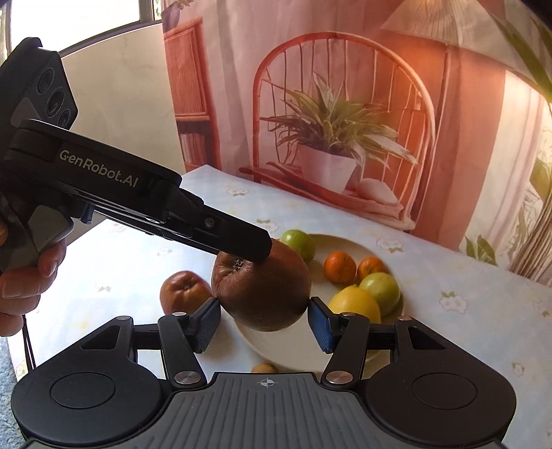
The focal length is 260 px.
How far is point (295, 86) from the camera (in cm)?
45.5
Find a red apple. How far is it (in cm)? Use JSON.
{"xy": [185, 292], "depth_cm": 24.3}
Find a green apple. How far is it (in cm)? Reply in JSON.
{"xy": [296, 239], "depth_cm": 31.1}
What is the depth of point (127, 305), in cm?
29.7
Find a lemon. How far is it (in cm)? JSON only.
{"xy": [353, 299], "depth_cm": 22.0}
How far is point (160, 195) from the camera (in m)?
0.085
